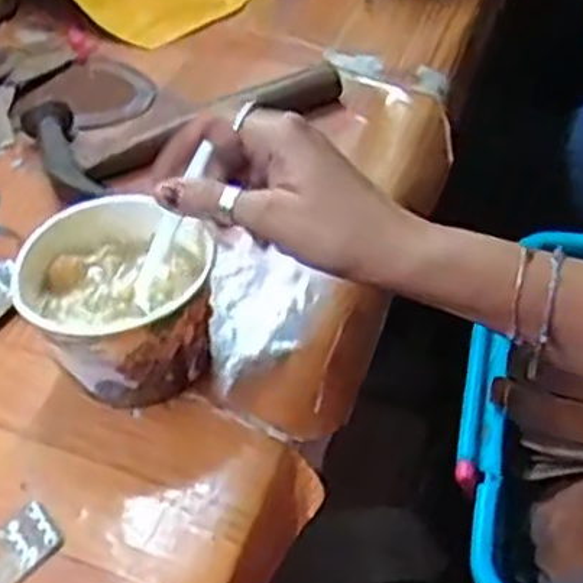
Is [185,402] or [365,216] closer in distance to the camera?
[365,216]

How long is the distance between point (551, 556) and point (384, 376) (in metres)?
0.58

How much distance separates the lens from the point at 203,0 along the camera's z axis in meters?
0.80

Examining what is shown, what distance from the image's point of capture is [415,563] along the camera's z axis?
3.049ft

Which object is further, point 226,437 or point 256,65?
point 256,65

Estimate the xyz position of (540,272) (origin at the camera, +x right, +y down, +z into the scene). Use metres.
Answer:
(0.117, -0.009, 0.440)

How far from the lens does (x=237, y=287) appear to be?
568mm

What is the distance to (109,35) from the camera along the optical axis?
76.6 centimetres

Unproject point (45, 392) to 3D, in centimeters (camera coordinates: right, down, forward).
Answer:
(-13.2, 5.4, 52.2)

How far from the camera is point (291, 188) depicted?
1.476 ft

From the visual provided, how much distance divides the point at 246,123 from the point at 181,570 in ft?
0.70

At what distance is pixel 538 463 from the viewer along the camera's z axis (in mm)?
647

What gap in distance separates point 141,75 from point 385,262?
0.35 meters

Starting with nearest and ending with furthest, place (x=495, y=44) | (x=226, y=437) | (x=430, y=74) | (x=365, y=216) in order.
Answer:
(x=365, y=216) < (x=226, y=437) < (x=430, y=74) < (x=495, y=44)

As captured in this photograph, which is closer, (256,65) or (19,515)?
(19,515)

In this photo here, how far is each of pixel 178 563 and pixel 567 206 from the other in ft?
2.42

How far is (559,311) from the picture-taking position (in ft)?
1.44

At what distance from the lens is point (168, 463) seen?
0.49m

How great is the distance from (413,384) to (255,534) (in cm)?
73.9

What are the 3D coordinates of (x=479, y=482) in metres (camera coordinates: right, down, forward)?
(0.116, 0.117, 0.591)

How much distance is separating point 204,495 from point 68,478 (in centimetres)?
7.1

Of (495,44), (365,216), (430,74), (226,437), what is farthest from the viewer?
(495,44)

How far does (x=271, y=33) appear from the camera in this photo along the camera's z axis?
0.74m
